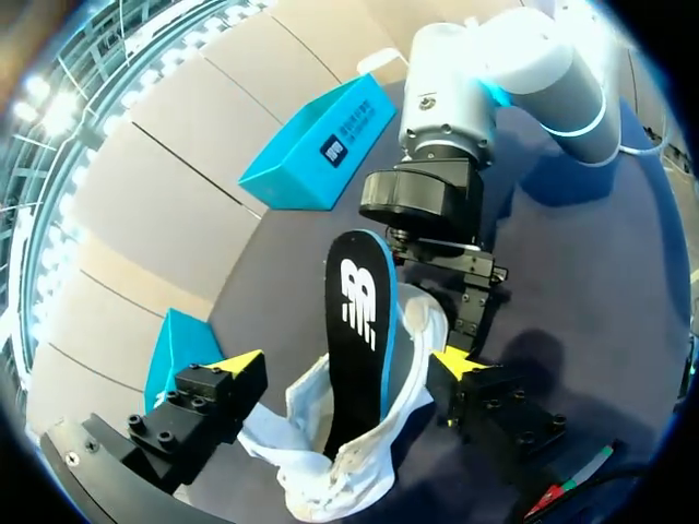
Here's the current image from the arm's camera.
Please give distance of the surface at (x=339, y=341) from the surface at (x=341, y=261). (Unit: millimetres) 63 mm
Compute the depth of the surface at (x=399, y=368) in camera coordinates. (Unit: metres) 0.152 m
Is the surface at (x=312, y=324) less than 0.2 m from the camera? No
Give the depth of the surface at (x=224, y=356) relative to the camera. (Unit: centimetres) 46.5 cm
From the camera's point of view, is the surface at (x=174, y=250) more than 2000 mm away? No
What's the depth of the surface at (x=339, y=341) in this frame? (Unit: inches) 6.8 in
